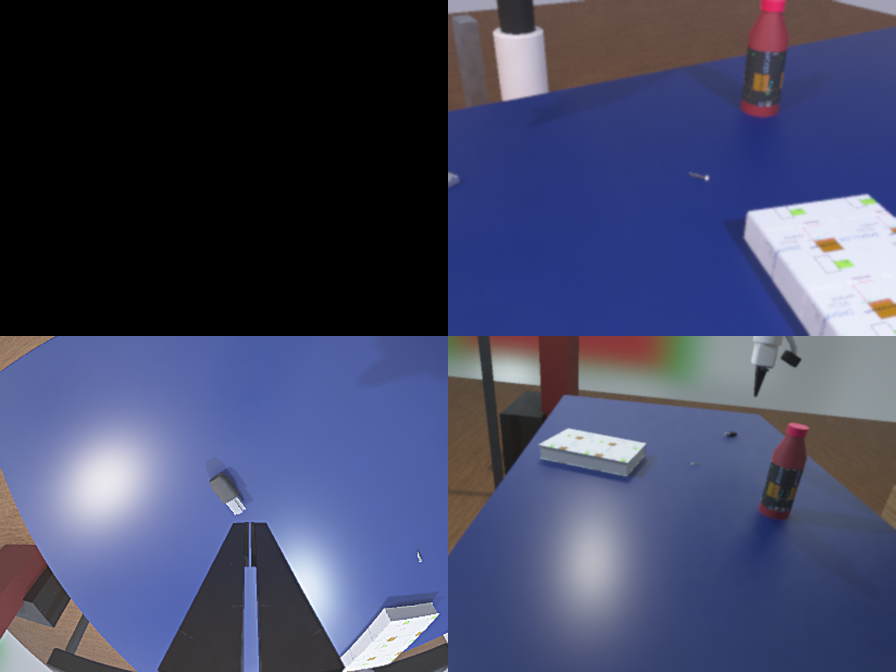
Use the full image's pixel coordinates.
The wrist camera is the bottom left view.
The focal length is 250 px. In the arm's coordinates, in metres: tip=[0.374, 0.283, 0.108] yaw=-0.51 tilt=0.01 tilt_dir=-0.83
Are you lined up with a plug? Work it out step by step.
Plug: pixel (228, 493)
Going straight down, the gripper lands at: (247, 447)
Gap right in the picture ~ -0.018 m
Gap up in the picture ~ -0.036 m
Picture right, in the arm's axes = (cos(yaw), sin(yaw)) = (cos(-0.51), sin(-0.51)) = (0.873, -0.488)
Picture up, in the arm's axes = (-sin(yaw), cos(yaw)) = (0.488, 0.873)
Move = gap right * picture right + gap up * picture up = -0.018 * (0.873, -0.488) + (-0.036) * (0.488, 0.873) = (-0.033, -0.023) m
New position = tip + move = (0.374, 0.283) + (-0.033, -0.023) = (0.341, 0.260) m
Length of the move = sqrt((-0.033)**2 + (-0.023)**2) = 0.040 m
Lined up (within 0.02 m)? 0.040 >= 0.02, so no
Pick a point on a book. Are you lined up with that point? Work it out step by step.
Book: pixel (388, 635)
Going straight down, the gripper lands at: (247, 447)
Gap right in the picture ~ 0.223 m
Gap up in the picture ~ -0.299 m
Picture right, in the arm's axes = (cos(yaw), sin(yaw)) = (cos(-0.51), sin(-0.51)) = (0.873, -0.488)
Picture up, in the arm's axes = (-sin(yaw), cos(yaw)) = (0.488, 0.873)
Move = gap right * picture right + gap up * picture up = 0.223 * (0.873, -0.488) + (-0.299) * (0.488, 0.873) = (0.049, -0.370) m
New position = tip + move = (0.374, 0.283) + (0.049, -0.370) = (0.423, -0.087) m
Length of the move = sqrt(0.049**2 + (-0.370)**2) = 0.373 m
Lined up (within 0.02 m)? 0.373 >= 0.02, so no
